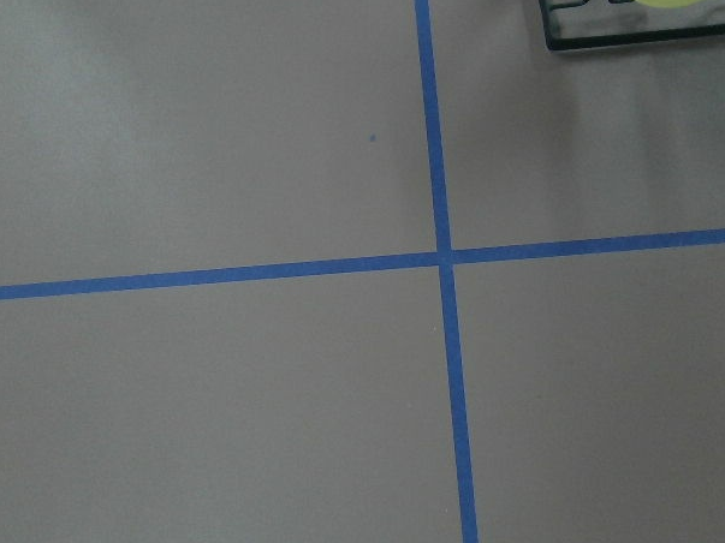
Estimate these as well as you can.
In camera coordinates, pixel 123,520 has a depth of 38.8 centimeters.
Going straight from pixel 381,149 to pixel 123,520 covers 32.1 centimeters.
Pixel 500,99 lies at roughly 40.4 centimeters from the camera.
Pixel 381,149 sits 40.6 centimeters from the camera.
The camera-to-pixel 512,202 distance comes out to 39.5 centimeters.
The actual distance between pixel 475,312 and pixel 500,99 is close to 15.5 centimeters.
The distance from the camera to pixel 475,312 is 38.8 centimeters.
